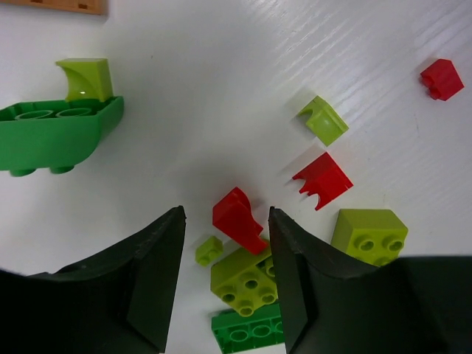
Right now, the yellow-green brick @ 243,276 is 4.1 centimeters from the gripper tips.
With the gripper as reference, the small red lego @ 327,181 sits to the right.
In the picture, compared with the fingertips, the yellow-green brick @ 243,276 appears lower.
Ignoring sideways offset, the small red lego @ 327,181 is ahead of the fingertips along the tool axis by 0.7 centimeters.
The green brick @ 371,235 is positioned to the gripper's right.
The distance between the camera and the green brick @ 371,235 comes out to 15.3 centimeters.
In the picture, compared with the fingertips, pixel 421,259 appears lower.
